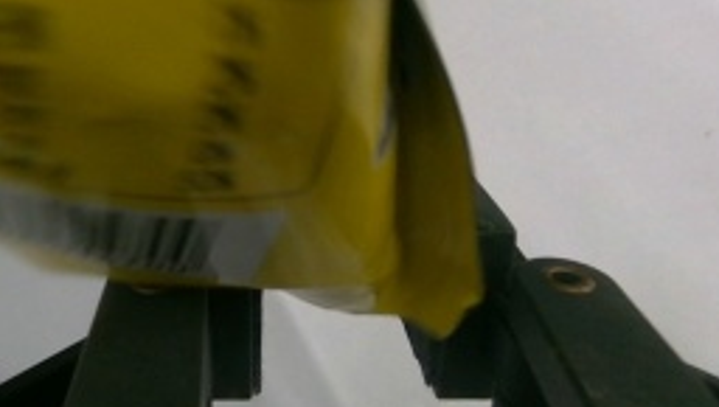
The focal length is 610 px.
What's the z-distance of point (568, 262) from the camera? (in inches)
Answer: 3 in
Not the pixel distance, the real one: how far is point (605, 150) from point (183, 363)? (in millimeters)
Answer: 163 mm
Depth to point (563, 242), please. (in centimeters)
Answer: 17 cm
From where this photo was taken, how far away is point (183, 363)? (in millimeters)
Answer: 60 mm
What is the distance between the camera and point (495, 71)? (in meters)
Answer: 0.21 m
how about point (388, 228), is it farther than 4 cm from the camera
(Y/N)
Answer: Y
